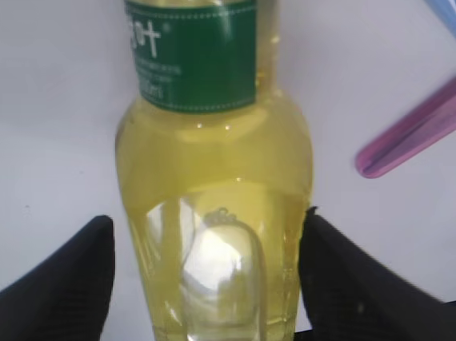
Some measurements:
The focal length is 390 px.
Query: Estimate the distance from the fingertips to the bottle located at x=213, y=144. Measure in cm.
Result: 3.5 cm
